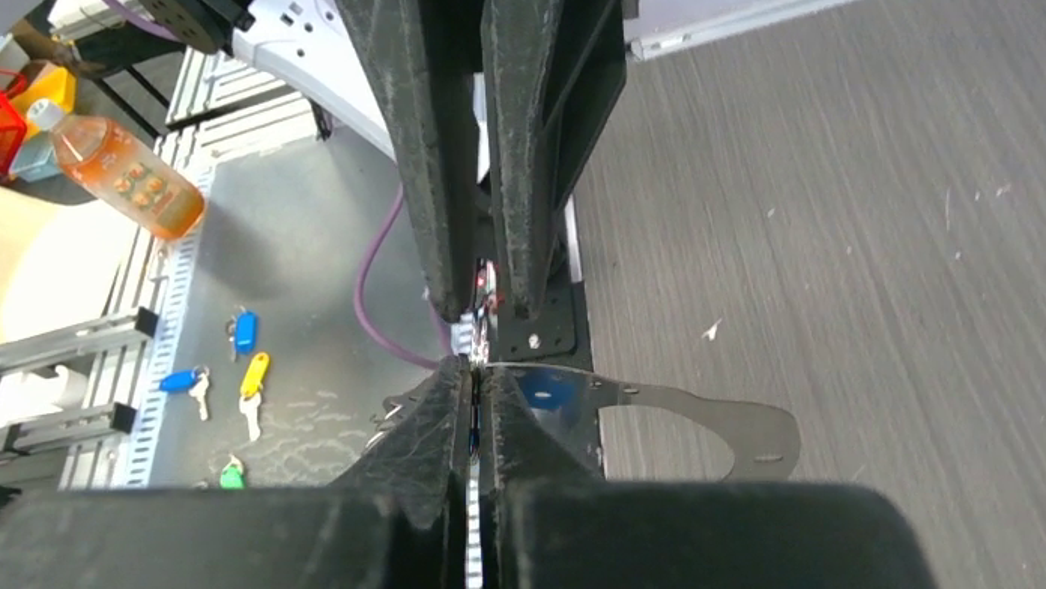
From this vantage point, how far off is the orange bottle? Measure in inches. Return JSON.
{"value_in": 27.2}
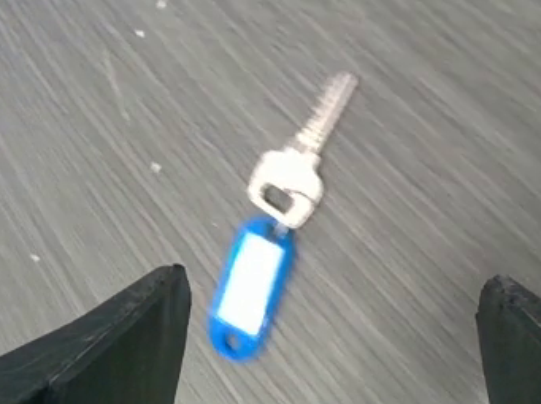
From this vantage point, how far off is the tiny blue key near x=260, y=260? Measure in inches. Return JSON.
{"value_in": 8.7}
